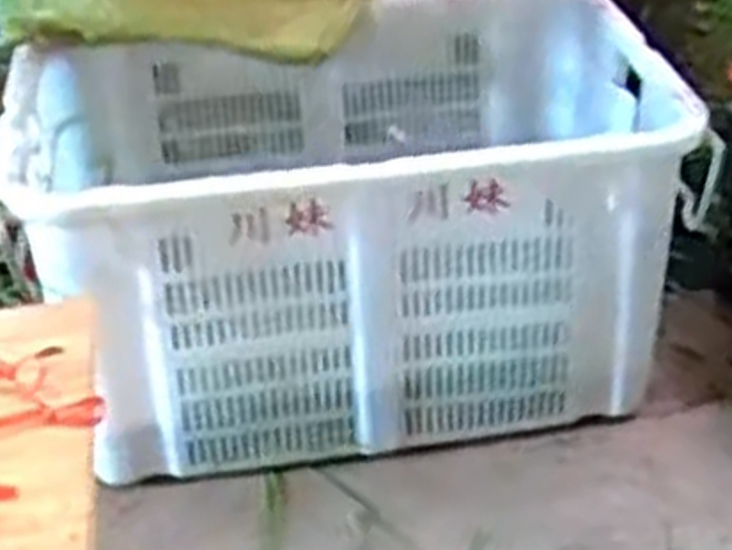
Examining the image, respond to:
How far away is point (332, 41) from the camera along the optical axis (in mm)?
1648

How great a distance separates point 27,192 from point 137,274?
0.423ft

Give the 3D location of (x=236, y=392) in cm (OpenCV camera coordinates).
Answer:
(-13.1, 12.0, 141.9)

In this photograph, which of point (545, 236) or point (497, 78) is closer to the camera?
point (545, 236)

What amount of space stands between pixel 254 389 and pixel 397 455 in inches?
7.44

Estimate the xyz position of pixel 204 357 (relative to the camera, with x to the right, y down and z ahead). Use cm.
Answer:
(-16.0, 8.2, 138.6)

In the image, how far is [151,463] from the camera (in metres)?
1.466

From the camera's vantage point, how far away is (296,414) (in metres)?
1.455

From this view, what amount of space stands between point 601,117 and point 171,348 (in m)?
0.619

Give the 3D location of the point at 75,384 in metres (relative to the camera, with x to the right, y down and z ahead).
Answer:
(-0.151, 0.057, 0.731)

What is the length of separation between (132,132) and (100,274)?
44.8 centimetres

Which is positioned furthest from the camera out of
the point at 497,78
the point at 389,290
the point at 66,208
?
the point at 497,78

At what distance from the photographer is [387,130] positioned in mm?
1778

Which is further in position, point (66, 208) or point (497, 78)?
point (497, 78)

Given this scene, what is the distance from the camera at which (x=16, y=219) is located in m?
1.269

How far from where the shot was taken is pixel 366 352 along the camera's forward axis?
1432mm

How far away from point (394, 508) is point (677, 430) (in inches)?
13.82

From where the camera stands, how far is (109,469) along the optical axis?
146.4 cm

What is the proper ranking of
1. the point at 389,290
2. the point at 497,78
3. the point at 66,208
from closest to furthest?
the point at 66,208, the point at 389,290, the point at 497,78

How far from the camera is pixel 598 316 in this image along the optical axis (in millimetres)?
1464

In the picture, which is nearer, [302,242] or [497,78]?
[302,242]

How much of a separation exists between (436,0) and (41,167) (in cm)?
48.7

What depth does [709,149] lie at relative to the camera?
1339 mm
